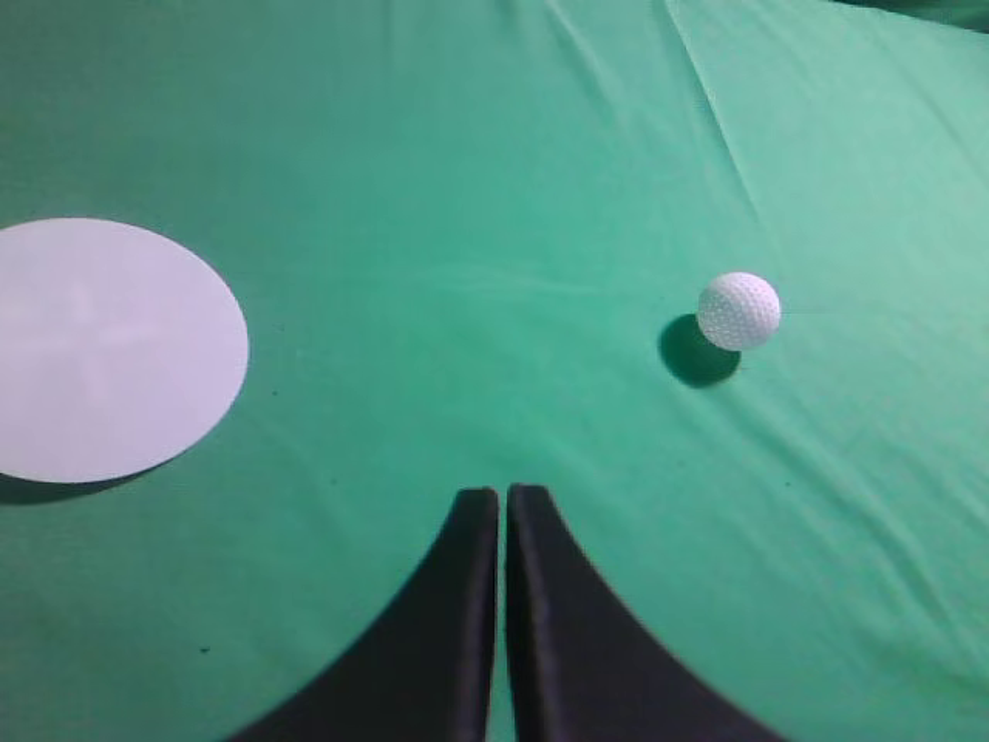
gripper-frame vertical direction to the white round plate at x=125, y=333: down
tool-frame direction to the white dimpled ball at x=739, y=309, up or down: down
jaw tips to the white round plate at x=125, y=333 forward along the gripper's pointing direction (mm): 184
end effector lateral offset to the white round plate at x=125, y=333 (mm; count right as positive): -150
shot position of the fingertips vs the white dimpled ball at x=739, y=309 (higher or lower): lower
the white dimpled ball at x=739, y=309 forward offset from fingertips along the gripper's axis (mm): 248
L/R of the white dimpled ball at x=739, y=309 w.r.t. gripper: right
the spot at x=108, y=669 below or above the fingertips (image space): below
